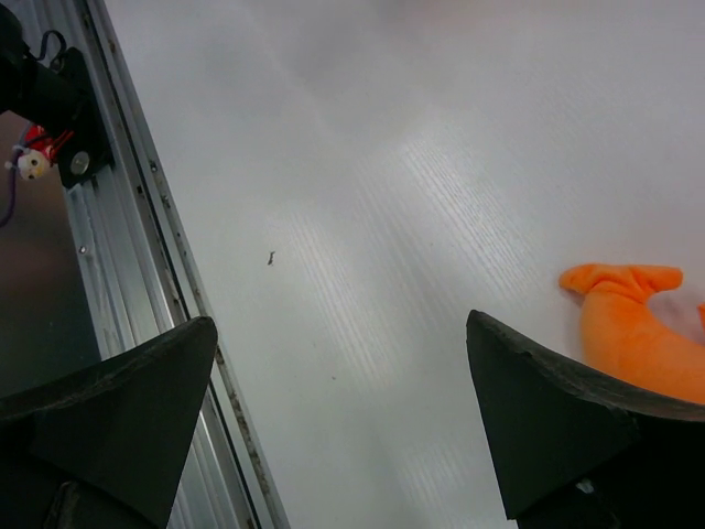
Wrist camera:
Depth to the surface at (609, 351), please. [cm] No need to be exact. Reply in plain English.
23 centimeters, roughly.
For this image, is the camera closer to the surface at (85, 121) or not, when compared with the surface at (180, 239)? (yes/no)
No.
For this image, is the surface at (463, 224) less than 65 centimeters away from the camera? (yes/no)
Yes.
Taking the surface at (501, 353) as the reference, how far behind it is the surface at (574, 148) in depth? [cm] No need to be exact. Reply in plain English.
19 centimeters, approximately.
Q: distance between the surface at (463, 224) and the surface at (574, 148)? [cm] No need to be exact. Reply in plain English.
About 9 centimeters, straight-line.
